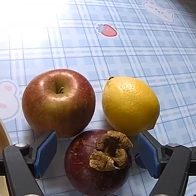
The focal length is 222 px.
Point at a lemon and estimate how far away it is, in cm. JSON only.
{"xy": [130, 106], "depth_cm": 19.8}
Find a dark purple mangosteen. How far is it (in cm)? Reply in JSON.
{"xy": [97, 162], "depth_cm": 15.0}
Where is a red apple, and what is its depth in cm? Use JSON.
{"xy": [58, 102], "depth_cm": 16.5}
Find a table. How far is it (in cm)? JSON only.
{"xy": [130, 42], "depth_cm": 30.7}
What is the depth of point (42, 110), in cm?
16.5
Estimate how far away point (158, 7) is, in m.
0.39
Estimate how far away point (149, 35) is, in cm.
32.9
